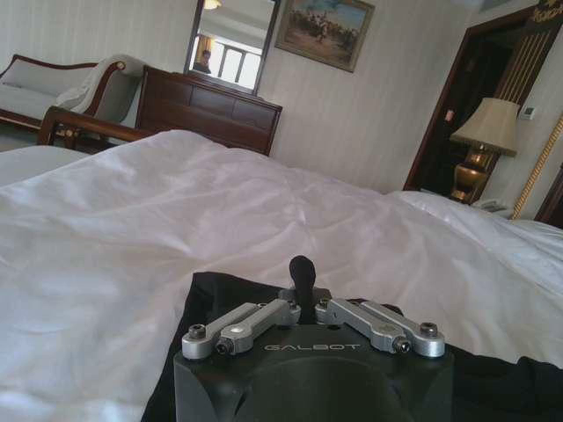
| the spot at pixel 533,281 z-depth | 2.9 ft |
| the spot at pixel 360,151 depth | 12.0 ft |
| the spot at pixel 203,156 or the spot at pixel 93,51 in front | the spot at pixel 203,156 |
